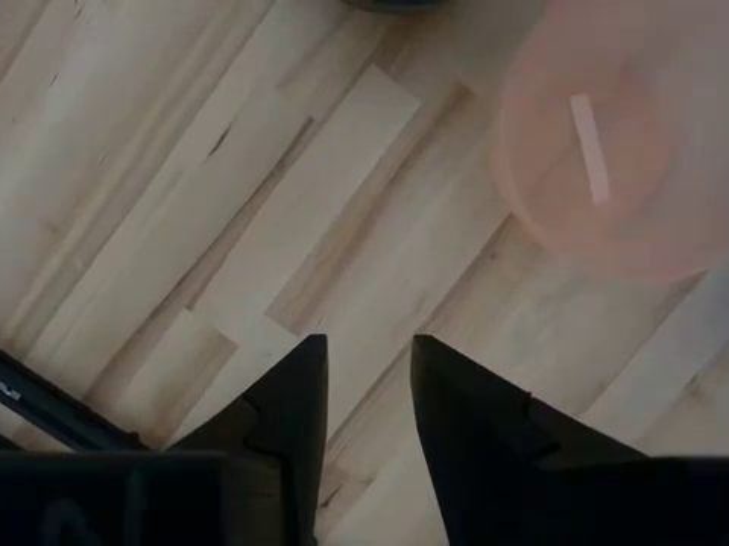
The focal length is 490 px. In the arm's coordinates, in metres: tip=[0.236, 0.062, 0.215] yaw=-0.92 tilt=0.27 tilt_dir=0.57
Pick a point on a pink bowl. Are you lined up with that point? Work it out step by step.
Pink bowl: at (646, 137)
Where the gripper would land: (340, 277)
Error right in the picture ~ 0.208 m
Error up in the picture ~ 0.096 m
Picture right, in the arm's axes = (cos(yaw), sin(yaw)) = (cos(-0.92), sin(-0.92)) = (0.606, -0.796)
Picture up, in the arm's axes = (-sin(yaw), cos(yaw)) = (0.796, 0.606)
Move = error right * picture right + error up * picture up = 0.208 * (0.606, -0.796) + 0.096 * (0.796, 0.606) = (0.202, -0.107) m
Target = tip + move = (0.236, 0.062) + (0.202, -0.107) = (0.438, -0.045) m
Length of the move = sqrt(0.202**2 + (-0.107)**2) = 0.229 m
Lined up (within 0.02 m)? 0.229 >= 0.02, so no
